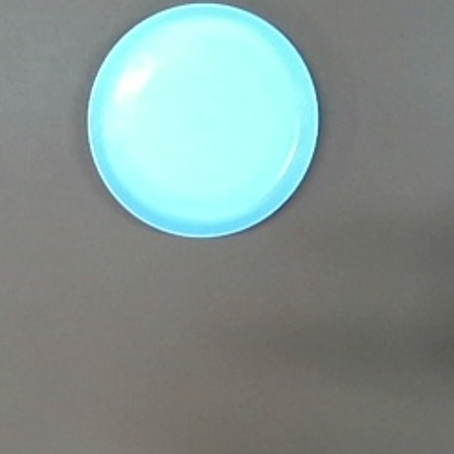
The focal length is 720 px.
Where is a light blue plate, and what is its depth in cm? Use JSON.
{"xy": [203, 118], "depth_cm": 58.5}
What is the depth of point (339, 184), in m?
0.59
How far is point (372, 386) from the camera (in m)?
0.63
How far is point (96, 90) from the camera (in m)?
0.57
